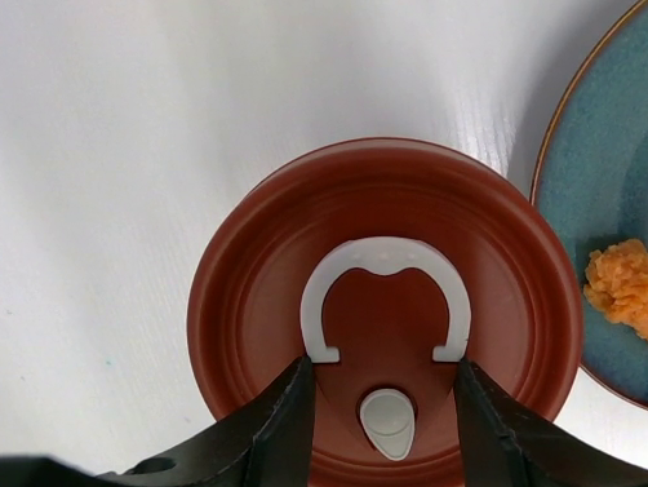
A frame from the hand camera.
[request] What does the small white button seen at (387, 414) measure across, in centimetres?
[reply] 1.5 centimetres
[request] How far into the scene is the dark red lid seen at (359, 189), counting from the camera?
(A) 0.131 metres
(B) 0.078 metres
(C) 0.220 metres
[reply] (A) 0.131 metres
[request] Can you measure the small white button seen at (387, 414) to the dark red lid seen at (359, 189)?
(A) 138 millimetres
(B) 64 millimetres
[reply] (B) 64 millimetres
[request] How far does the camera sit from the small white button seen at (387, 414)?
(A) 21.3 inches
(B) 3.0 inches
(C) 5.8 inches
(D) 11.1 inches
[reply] (C) 5.8 inches
